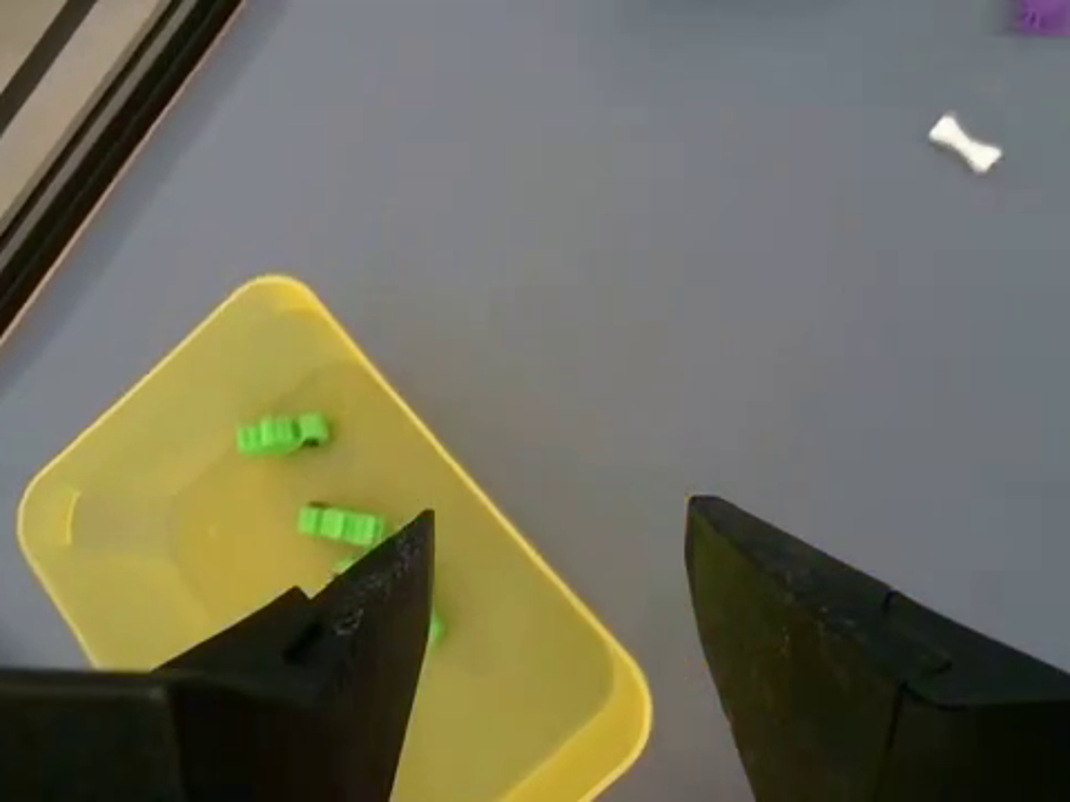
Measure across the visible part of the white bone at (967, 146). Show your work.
Physical size ≈ 2.7 cm
Opposite edges: (934, 123), (994, 165)
Apparent size = √((994 - 934)² + (165 - 123)²) = 73 px
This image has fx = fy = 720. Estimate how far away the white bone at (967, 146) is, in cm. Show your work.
Depth = focal length · physical size / apparent size = 720 · 2.7 / 73 = 26.6 cm
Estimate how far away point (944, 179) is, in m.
0.27
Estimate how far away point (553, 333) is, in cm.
28.6
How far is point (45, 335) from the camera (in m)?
0.33
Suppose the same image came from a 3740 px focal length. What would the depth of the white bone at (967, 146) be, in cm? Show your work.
Depth = focal length · physical size / apparent size = 3740 · 2.7 / 73 = 138.3 cm
